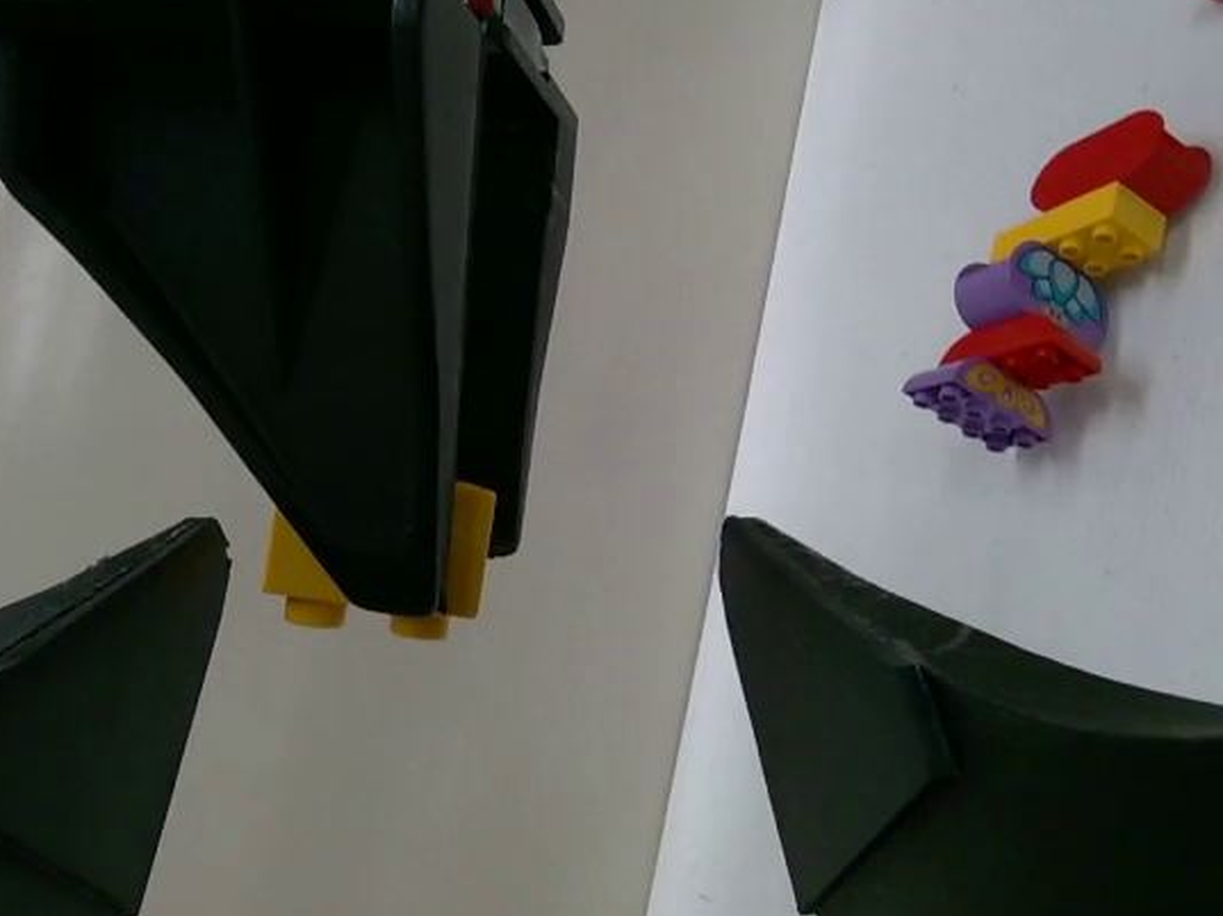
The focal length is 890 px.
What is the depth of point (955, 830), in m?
0.072
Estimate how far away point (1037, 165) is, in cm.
48.0
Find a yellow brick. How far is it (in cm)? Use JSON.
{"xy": [1110, 229], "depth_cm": 38.5}
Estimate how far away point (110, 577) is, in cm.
11.5
